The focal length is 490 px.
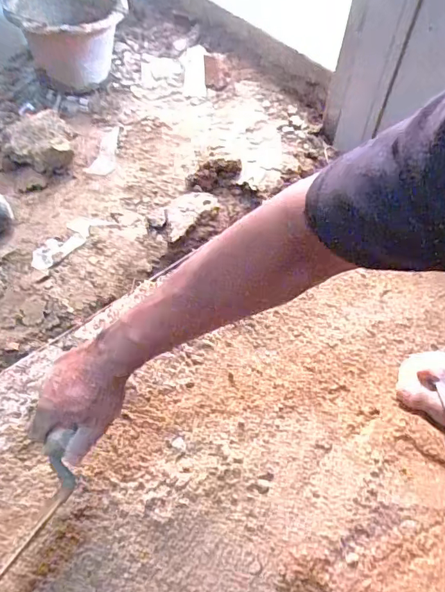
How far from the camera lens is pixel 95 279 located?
81.0cm

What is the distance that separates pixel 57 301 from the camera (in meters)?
0.787

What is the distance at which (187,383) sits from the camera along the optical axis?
683 mm

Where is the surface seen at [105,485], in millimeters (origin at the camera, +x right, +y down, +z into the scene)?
(-147, 239, 608)

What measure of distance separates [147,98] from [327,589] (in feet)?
3.457

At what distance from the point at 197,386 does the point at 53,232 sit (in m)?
0.404

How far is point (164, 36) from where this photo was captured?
51.32 inches

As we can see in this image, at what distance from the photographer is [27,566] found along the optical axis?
1.800 feet

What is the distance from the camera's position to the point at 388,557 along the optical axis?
0.566 m

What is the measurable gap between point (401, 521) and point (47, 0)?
122.9cm

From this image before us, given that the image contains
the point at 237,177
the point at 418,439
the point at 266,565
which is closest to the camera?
the point at 266,565

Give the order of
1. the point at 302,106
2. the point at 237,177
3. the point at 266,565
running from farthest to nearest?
1. the point at 302,106
2. the point at 237,177
3. the point at 266,565

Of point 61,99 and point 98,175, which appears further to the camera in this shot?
point 61,99

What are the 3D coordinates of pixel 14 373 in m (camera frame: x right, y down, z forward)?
(-0.289, 0.108, 0.673)

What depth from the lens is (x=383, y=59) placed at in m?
0.905

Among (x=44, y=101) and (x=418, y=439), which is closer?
(x=418, y=439)

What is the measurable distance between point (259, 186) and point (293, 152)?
156 millimetres

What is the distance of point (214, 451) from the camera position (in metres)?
0.626

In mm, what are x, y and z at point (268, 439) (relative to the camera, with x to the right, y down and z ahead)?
(60, 187, 638)

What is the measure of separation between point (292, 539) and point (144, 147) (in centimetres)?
79.4

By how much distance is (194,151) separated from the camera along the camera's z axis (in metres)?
1.011

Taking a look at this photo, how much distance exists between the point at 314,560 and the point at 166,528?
0.570 feet

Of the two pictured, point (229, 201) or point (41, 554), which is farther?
point (229, 201)
